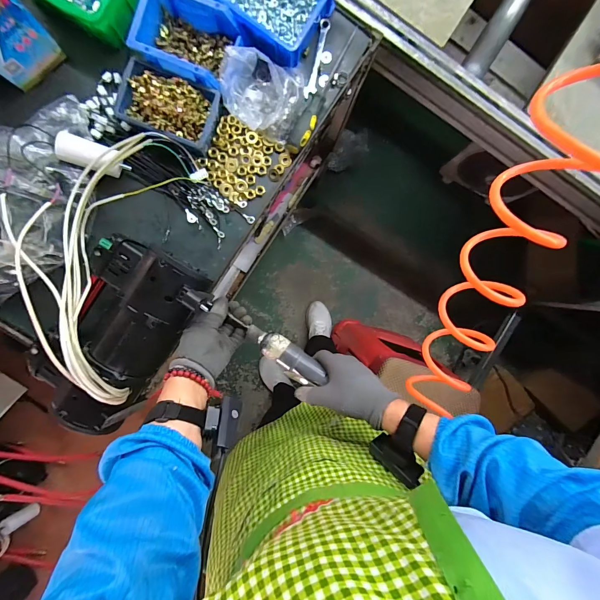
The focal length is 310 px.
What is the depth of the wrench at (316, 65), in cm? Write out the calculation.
Edges: (327, 19), (308, 98)
Physical size across the view ≈ 14.1 cm
Apparent size = √((327 − 308)² + (98 − 19)²) = 81 px
Distance from the camera = focal length × physical size / apparent size = 310 × 14.1 / 81 = 54.0 cm
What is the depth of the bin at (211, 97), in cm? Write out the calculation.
Edges: (120, 85), (215, 128)
Physical size across the view ≈ 16.7 cm
Apparent size = √((215 − 120)² + (128 − 85)²) = 104 px
Distance from the camera = focal length × physical size / apparent size = 310 × 16.7 / 104 = 49.8 cm
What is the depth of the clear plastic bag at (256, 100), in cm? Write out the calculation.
Edges: (219, 71), (299, 110)
Physical size across the view ≈ 14.2 cm
Apparent size = √((299 − 219)² + (110 − 71)²) = 89 px
Distance from the camera = focal length × physical size / apparent size = 310 × 14.2 / 89 = 49.5 cm
